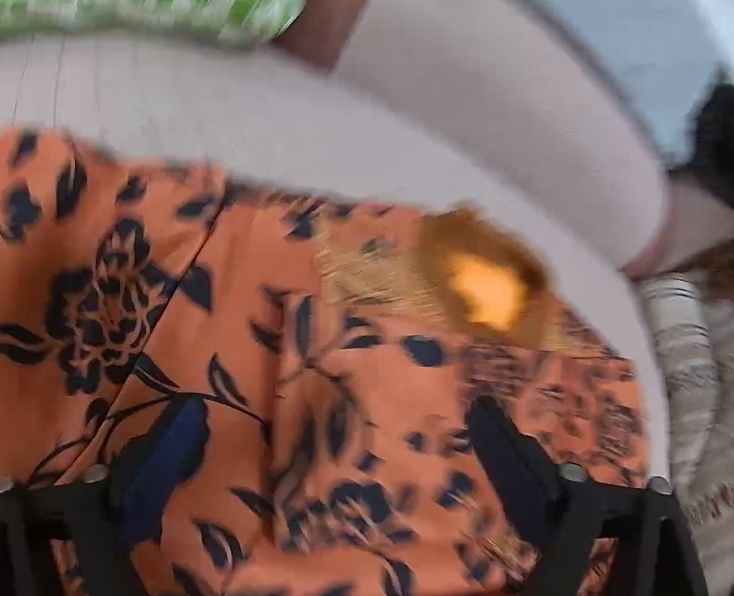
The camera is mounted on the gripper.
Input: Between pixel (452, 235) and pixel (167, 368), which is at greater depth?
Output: pixel (452, 235)
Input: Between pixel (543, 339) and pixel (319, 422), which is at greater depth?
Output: pixel (543, 339)
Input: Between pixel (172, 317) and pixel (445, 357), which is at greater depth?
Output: pixel (445, 357)
